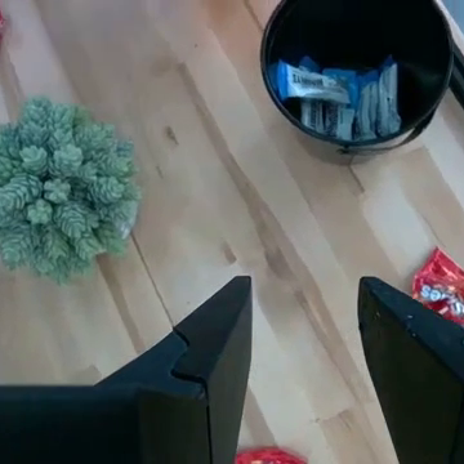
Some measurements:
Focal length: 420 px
Measured against the red candy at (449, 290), the black bucket at (348, 32) falls to the left in the image.
Looking at the image, the red candy is positioned relative to the black bucket at (348, 32) in this vertical direction: down.
